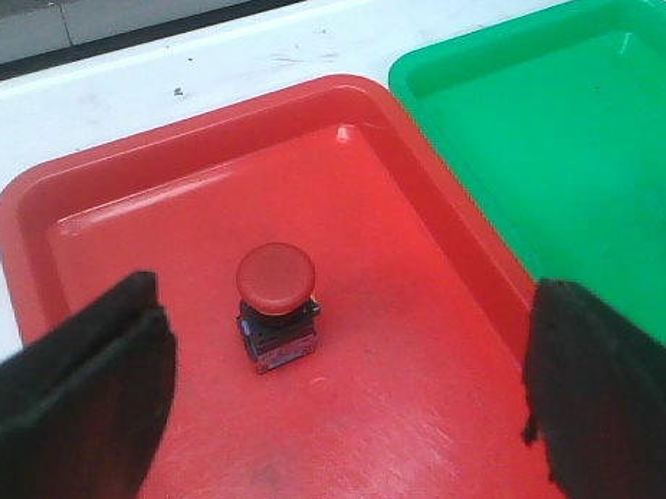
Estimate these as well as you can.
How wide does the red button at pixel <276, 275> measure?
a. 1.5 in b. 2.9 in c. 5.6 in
a
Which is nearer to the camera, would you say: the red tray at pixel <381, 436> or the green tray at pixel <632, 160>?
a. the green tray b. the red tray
b
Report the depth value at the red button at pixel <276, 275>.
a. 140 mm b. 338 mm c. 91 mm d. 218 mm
b
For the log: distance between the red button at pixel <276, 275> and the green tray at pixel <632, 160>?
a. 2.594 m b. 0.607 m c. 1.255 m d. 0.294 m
d
